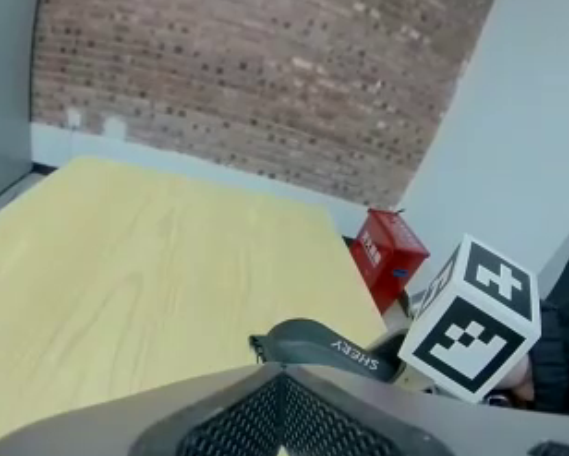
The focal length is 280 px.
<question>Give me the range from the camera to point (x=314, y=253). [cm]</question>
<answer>49.1</answer>
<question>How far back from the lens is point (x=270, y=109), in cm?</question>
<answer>157.4</answer>
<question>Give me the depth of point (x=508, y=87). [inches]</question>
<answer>45.7</answer>
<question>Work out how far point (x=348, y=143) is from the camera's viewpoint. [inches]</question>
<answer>67.9</answer>
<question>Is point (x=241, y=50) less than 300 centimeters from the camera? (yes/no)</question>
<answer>Yes</answer>
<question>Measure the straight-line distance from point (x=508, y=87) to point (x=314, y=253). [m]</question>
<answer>1.542</answer>
